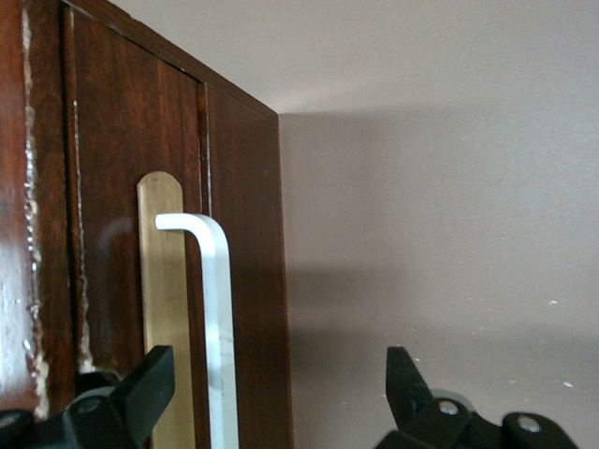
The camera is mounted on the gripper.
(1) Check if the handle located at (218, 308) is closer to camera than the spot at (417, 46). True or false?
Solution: True
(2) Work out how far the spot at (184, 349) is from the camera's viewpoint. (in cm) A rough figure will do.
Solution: Maybe 18 cm.
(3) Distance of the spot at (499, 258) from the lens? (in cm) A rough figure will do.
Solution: Close to 26 cm.
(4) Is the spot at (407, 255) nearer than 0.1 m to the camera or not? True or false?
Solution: False
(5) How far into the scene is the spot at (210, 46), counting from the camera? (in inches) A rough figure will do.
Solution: The spot at (210, 46) sits about 13 in away.
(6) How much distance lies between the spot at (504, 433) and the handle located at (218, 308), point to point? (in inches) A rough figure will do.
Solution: Somewhere around 4 in.
